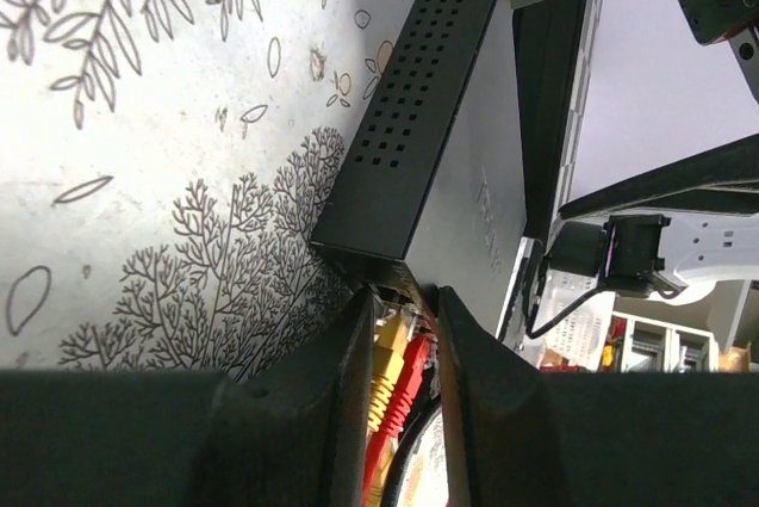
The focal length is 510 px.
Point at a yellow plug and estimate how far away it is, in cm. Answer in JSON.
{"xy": [391, 342], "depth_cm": 14.5}
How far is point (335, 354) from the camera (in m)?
0.092
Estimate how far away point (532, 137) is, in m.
0.299
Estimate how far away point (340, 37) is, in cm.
12.2
